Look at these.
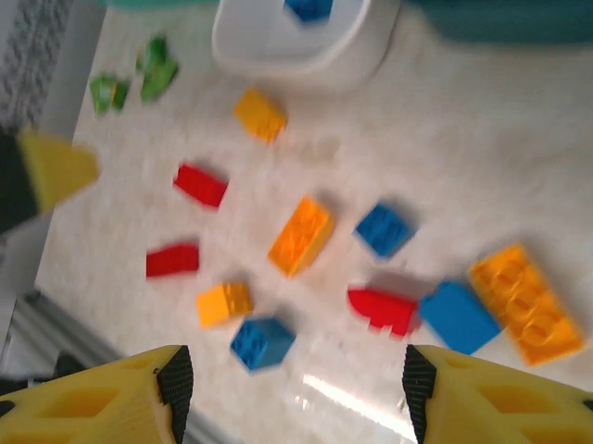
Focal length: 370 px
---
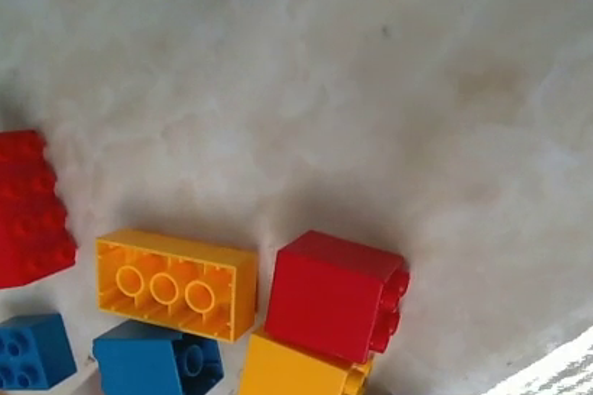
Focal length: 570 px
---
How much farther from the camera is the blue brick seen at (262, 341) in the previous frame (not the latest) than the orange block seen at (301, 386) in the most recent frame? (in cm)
8
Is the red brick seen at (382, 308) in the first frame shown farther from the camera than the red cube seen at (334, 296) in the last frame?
yes
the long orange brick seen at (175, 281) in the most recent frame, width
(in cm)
3
